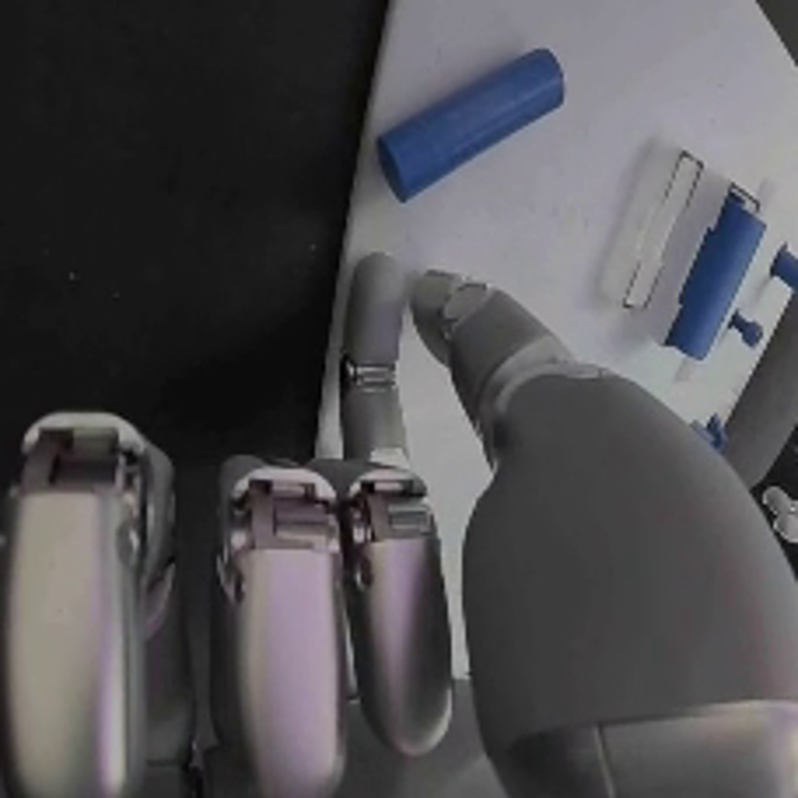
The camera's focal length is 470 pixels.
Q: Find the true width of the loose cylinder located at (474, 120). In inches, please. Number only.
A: 0.6
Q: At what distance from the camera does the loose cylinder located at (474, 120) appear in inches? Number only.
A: 4.3
